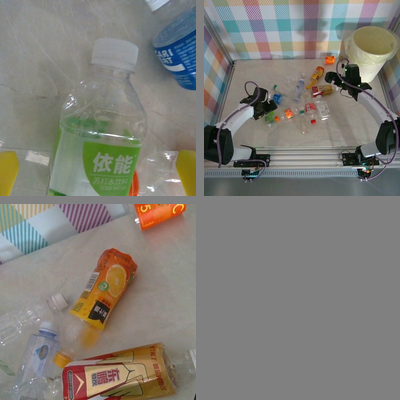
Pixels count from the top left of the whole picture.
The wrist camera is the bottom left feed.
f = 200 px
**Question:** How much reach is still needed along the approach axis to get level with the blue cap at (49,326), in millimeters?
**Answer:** 245mm from the fingertips.

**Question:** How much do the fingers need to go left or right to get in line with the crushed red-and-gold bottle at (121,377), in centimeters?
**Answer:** Around 3.0cm to the right.

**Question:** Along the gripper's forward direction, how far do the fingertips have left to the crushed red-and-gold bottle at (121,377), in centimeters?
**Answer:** Approximately 11.1cm.

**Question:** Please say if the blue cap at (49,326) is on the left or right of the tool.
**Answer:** My answer: left.

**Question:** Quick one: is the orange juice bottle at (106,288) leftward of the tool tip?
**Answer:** No.

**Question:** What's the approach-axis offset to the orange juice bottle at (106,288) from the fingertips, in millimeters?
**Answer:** About 225mm, forward only.

